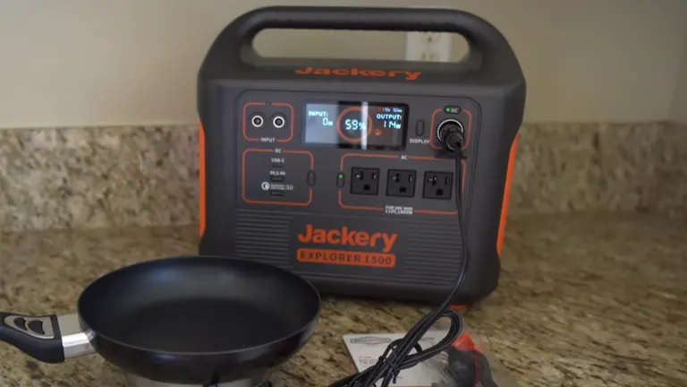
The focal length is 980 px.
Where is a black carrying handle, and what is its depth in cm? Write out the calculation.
Pixel: (373, 20)
Endpoints: (228, 25), (507, 41)
Size in the image = √((507 − 228)² + (41 − 25)²) = 279 px
Physical size ≈ 31.0 cm
Distance = focal length × physical size ÷ size in the image = 980 × 31.0 ÷ 279 = 108.9 cm
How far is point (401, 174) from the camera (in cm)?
104.5
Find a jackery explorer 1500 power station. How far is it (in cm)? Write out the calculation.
Pixel: (359, 154)
Endpoints: (200, 135), (509, 173)
Size in the image = √((509 − 200)² + (173 − 135)²) = 311 px
Physical size ≈ 33.4 cm
Distance = focal length × physical size ÷ size in the image = 980 × 33.4 ÷ 311 = 105.2 cm
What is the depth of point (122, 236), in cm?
127.5
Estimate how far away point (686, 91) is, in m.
1.430
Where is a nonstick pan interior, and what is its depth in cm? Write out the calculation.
Pixel: (199, 319)
Endpoints: (81, 321), (318, 315)
Size in the image = √((318 − 81)² + (321 − 315)²) = 237 px
Physical size ≈ 22.5 cm
Distance = focal length × physical size ÷ size in the image = 980 × 22.5 ÷ 237 = 93.0 cm
